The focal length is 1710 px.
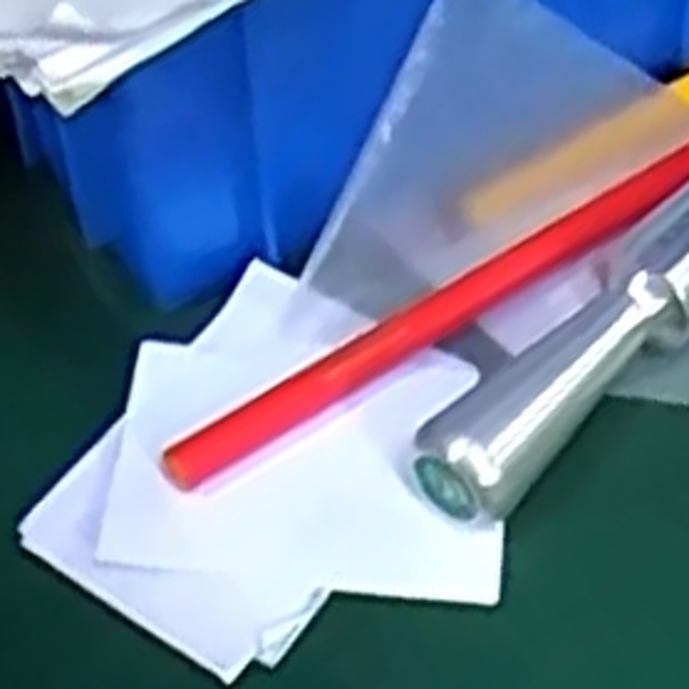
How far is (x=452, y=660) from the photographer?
0.996 feet

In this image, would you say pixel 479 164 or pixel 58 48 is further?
pixel 479 164

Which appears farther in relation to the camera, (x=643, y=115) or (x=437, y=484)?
(x=643, y=115)

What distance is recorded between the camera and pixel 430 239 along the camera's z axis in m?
0.360

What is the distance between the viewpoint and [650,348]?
338mm

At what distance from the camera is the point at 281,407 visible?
332 millimetres

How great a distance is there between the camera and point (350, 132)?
0.340 m

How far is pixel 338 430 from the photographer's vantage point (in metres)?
0.331

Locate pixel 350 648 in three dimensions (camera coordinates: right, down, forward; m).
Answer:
(0.001, 0.055, 0.307)

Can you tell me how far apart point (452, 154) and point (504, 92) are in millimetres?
17

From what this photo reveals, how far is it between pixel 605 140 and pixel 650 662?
126mm

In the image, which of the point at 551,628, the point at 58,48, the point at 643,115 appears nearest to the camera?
the point at 58,48

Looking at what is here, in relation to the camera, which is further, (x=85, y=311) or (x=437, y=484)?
(x=85, y=311)

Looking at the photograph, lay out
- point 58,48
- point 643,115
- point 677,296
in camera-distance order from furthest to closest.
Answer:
point 643,115 → point 677,296 → point 58,48

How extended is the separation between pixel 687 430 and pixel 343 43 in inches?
3.97

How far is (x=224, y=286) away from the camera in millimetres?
355

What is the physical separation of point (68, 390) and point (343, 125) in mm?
75

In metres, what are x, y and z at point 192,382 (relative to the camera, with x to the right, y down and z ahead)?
(-0.030, 0.008, 0.338)

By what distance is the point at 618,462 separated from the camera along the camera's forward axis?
33.2cm

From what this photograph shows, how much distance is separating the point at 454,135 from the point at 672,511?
0.089 m

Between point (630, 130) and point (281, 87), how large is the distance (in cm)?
9.2

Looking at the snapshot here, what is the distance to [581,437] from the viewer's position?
334 millimetres

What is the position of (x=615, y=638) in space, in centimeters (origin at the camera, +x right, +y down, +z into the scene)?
(4.9, 5.3, 30.4)
